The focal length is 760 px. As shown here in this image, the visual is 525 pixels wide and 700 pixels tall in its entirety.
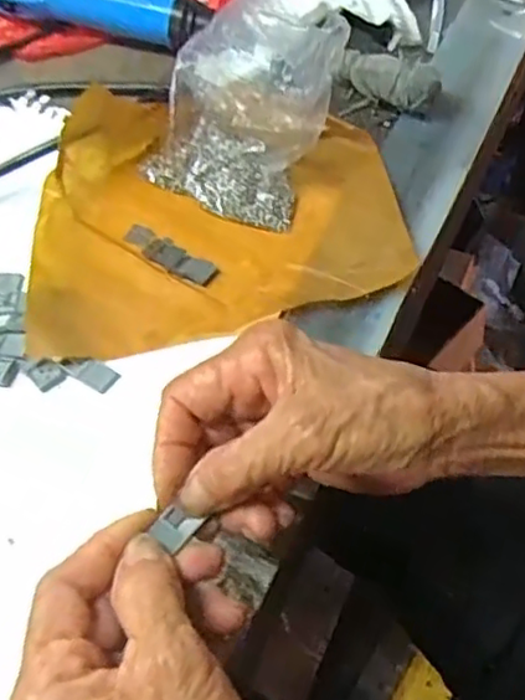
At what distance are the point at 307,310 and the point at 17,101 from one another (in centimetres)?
25.1

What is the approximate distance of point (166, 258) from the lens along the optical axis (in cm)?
41.1

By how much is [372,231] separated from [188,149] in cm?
12.2

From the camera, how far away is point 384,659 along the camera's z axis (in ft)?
1.656

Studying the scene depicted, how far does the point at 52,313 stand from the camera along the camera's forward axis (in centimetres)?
39.1

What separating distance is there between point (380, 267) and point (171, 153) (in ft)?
0.485

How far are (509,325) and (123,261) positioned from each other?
778 millimetres

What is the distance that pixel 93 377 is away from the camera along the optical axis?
1.229ft

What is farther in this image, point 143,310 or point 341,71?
point 341,71

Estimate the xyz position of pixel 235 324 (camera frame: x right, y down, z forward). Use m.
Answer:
(-0.013, -0.013, 0.380)

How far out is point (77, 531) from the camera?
1.087 feet

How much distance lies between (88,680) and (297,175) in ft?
0.953

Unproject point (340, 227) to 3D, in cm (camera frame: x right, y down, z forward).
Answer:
(4.2, -6.6, 40.3)

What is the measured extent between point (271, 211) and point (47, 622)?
24.4 cm

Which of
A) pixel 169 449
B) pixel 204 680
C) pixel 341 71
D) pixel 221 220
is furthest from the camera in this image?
pixel 341 71

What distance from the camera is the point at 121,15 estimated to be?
1.650 feet

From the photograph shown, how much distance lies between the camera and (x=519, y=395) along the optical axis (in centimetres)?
27.6

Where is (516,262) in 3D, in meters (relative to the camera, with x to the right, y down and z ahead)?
(0.411, -0.142, 1.184)

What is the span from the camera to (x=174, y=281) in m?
0.403

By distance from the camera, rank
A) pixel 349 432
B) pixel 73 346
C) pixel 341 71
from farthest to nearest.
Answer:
pixel 341 71 → pixel 73 346 → pixel 349 432

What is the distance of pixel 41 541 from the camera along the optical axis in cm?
33.0

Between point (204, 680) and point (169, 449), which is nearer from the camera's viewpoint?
point (204, 680)

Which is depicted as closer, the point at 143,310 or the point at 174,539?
the point at 174,539
